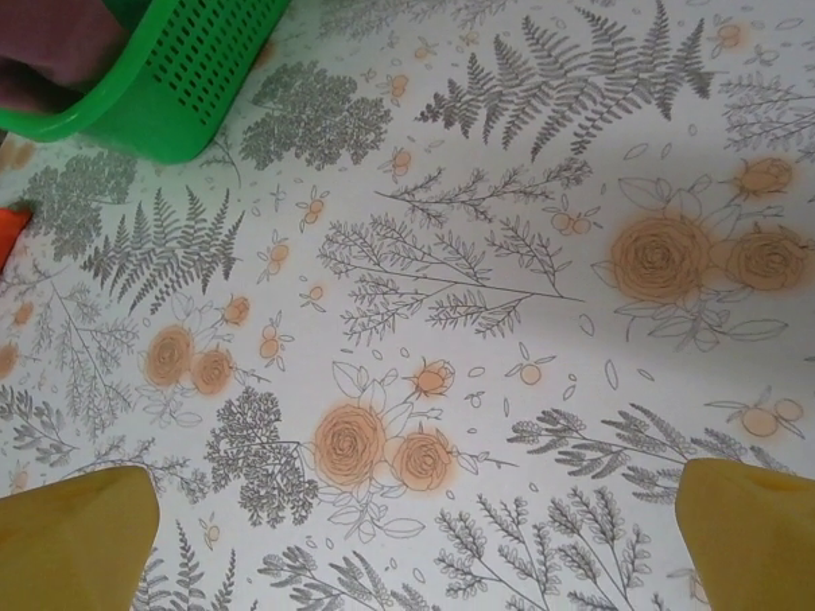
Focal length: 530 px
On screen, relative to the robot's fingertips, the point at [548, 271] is higher.
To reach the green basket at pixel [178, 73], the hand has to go left.
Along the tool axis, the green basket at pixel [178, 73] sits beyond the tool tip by 297 millimetres.
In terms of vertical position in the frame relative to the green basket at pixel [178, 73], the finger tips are further down.
